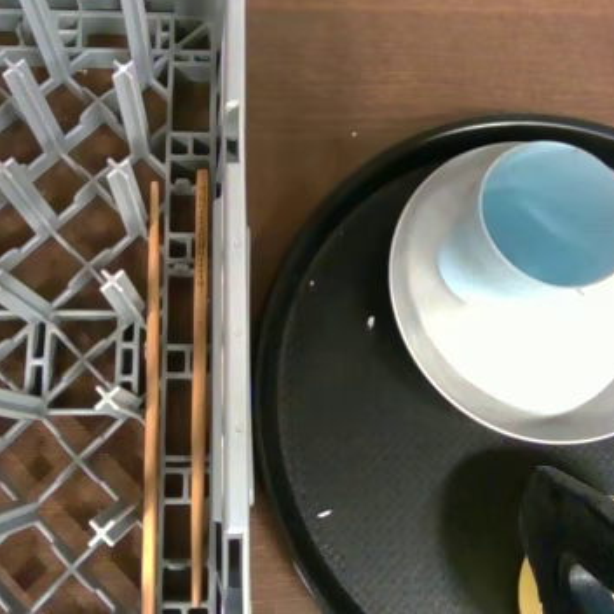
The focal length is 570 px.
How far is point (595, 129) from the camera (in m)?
0.365
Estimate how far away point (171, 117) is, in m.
0.356
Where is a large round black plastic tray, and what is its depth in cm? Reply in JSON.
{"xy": [395, 482], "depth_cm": 32.4}
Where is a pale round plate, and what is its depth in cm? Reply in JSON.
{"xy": [557, 368], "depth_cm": 34.4}
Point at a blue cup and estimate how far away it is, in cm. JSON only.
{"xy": [538, 245], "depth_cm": 28.7}
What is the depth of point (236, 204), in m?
0.253
